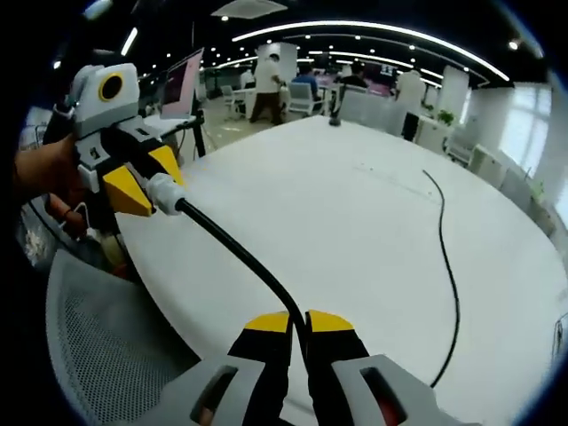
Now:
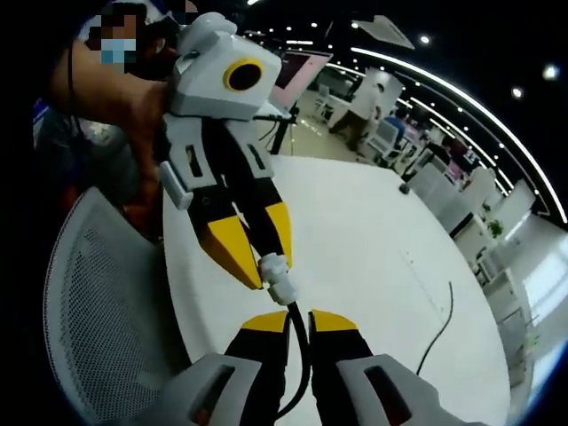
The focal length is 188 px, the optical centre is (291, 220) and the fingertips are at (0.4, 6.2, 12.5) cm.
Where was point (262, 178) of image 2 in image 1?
[146, 140]
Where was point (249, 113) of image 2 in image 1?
[131, 111]
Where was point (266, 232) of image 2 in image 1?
[150, 166]
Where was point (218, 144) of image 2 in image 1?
[113, 139]
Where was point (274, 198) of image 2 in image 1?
[156, 145]
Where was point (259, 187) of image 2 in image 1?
[144, 145]
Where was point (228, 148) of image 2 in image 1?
[121, 138]
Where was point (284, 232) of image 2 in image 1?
[168, 163]
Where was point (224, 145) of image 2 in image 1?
[118, 138]
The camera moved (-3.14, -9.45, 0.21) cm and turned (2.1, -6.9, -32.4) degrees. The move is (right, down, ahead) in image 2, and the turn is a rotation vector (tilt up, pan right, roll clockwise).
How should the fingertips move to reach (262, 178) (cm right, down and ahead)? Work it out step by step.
Same point in image 1: (146, 140)
Lens distortion: too large to triangulate
Estimated depth ~ 13.7 cm
Right of the camera = (x - centre x) * depth / focal length = (262 - 291) * 13.7 / 188 = -2.1 cm
Down from the camera = (y - centre y) * depth / focal length = (178 - 220) * 13.7 / 188 = -3.1 cm
Offset = (right, down, depth) - fingertips = (-2.1, -3.1, 13.7) - (0.4, 6.2, 12.5) = (-2.5, -9.3, 1.2) cm
Between the fingers? no
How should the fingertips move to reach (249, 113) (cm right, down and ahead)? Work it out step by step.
Same point in image 1: (131, 111)
Lens distortion: too large to triangulate
Estimated depth ~ 13.8 cm
Right of the camera ~ -3.6 cm
Down from the camera ~ -9.1 cm
Offset = (right, down, depth) - fingertips = (-3.6, -9.1, 13.8) - (0.4, 6.2, 12.5) = (-4.0, -15.3, 1.3) cm
Between the fingers? no
